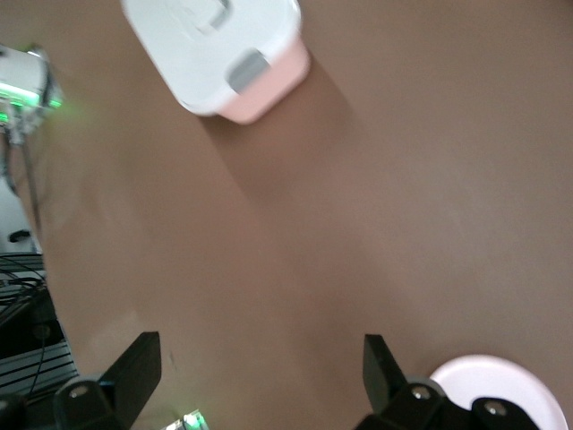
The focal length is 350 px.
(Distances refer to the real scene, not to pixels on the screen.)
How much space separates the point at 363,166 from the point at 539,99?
0.28 metres

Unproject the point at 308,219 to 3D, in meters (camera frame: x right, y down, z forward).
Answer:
(0.036, 0.005, 0.633)

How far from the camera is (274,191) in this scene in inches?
26.06

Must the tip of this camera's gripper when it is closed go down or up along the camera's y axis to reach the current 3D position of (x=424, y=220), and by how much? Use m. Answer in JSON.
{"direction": "up", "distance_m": 0.053}

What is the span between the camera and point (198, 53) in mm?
576

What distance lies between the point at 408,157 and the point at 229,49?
34.2 centimetres

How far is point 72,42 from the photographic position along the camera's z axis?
2.994 ft

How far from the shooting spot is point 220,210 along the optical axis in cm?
70.2

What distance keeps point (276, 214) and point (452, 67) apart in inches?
15.35

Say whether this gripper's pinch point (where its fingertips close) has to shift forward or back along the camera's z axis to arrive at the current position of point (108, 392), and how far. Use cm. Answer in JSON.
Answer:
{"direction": "back", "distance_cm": 5.4}

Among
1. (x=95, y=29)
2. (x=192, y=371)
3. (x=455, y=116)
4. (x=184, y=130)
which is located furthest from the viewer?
(x=95, y=29)

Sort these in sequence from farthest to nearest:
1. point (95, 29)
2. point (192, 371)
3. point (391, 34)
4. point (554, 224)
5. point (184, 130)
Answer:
point (95, 29) → point (184, 130) → point (192, 371) → point (391, 34) → point (554, 224)

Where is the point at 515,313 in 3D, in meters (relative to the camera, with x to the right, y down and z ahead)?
(0.333, 0.142, 0.504)

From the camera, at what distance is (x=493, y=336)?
511 millimetres

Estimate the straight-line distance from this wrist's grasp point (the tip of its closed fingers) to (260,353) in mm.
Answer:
522

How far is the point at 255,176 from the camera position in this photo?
2.228ft

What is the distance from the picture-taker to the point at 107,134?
83.8 cm

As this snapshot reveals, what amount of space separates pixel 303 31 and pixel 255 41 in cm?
17.3

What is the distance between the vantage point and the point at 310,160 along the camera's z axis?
64.1 centimetres

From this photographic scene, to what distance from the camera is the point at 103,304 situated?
0.80m

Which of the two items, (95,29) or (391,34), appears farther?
(95,29)

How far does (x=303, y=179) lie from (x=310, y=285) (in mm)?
193

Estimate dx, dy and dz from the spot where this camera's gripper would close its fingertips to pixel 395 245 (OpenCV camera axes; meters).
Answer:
(0.187, -0.011, 0.410)

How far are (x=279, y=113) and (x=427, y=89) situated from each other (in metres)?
0.27

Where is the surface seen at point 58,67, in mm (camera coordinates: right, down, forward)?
(-621, -402, 926)

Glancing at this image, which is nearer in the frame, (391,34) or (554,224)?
(554,224)

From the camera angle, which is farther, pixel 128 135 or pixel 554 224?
pixel 128 135
